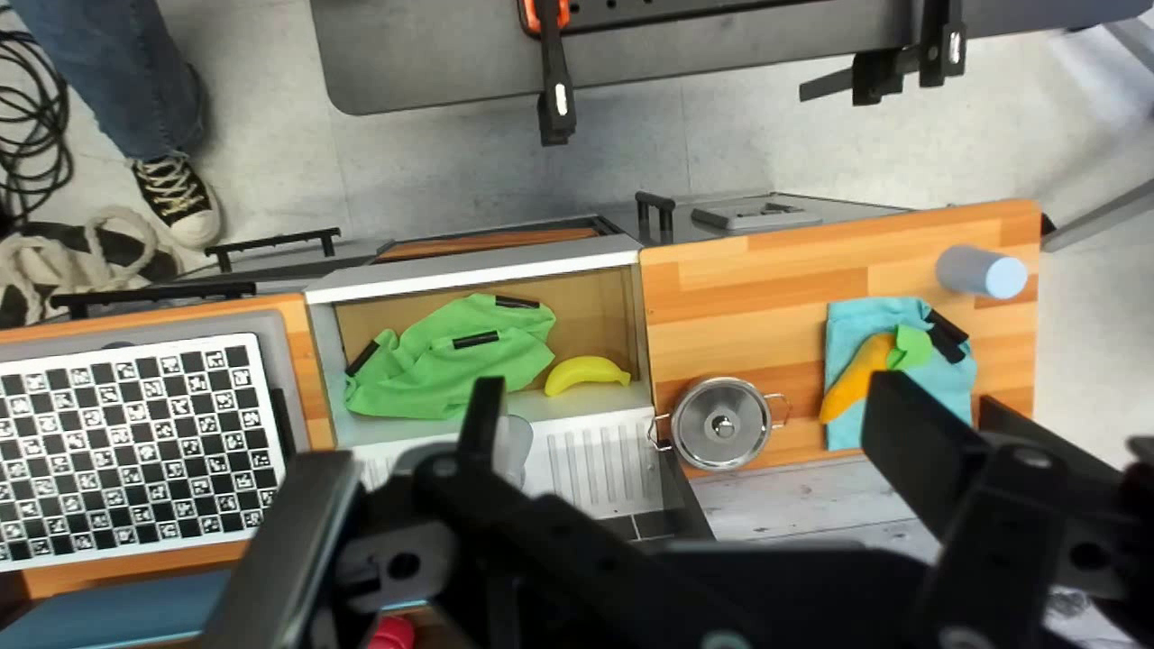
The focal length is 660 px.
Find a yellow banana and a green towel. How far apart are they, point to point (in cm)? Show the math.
Yellow banana: at (582, 368), depth ~ 73.9 cm
Green towel: at (415, 379), depth ~ 73.3 cm
Difference in the image plane ~ 18.6 cm
Depth difference = 73.9 - 73.3 = 0.6 cm
Distance = sqrt(difference in the image plane**2 + depth difference**2) = sqrt(18.6**2 + 0.6**2) = 18.6 cm
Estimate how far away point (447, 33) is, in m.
0.46
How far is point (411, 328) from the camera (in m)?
0.73
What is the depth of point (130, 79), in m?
0.89
